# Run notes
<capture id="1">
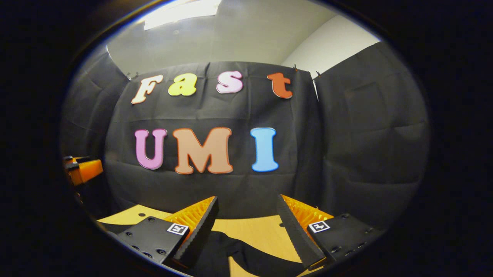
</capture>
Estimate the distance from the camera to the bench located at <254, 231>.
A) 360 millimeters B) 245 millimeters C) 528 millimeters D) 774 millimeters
C)
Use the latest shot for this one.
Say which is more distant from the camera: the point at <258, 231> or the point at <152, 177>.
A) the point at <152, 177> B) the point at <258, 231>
A)
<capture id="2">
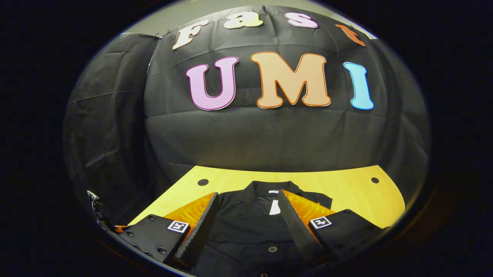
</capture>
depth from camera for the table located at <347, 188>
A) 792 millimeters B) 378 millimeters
B)
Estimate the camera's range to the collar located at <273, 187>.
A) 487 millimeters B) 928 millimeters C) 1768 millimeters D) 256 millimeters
A)
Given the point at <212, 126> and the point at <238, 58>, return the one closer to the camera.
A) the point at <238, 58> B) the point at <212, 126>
A)
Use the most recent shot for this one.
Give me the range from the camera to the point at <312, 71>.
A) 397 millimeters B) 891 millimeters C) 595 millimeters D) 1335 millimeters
A)
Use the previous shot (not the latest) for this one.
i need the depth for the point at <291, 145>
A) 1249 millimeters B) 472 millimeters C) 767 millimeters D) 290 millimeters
C)
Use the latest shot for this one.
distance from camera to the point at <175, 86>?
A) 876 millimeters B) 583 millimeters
B)
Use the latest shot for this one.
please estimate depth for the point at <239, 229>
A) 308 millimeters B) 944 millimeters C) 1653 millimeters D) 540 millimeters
A)
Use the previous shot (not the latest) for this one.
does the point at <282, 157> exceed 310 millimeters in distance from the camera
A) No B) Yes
B)
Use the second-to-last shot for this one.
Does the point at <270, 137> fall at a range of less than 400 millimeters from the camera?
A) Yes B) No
B)
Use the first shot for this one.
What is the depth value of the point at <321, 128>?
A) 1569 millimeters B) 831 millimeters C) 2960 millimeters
B)
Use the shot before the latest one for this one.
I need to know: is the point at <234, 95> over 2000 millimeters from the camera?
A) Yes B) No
B)
